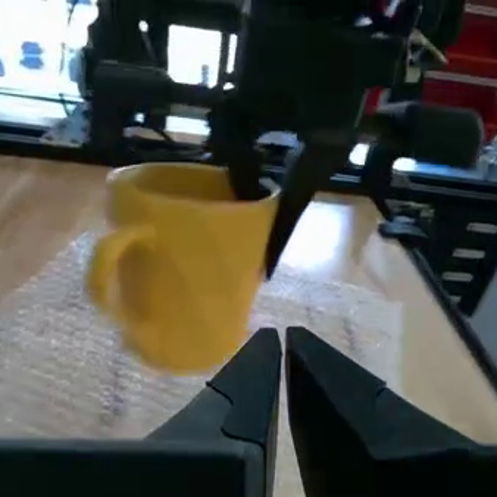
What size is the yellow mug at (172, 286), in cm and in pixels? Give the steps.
Real size: about 11.3 cm
Endpoints: (156, 366), (198, 164)
Apparent size = sqrt((198 - 156)^2 + (366 - 164)^2) = 206 px
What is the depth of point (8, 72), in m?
2.748
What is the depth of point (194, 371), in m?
0.272
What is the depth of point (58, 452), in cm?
3.6
